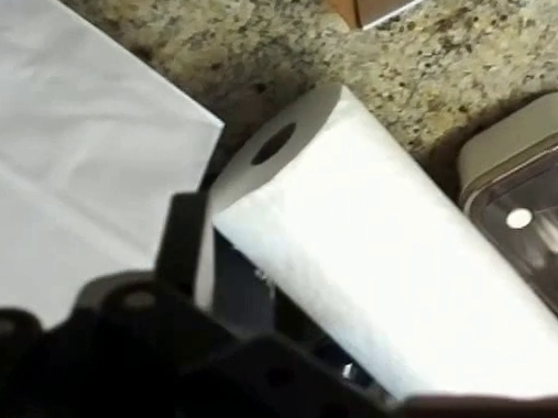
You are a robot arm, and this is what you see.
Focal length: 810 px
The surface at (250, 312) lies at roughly 58 cm from the camera.
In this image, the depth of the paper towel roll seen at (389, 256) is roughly 55 cm.
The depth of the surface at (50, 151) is 43 cm.
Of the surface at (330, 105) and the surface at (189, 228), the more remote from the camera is the surface at (330, 105).
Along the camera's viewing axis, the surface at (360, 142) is 54 cm out.
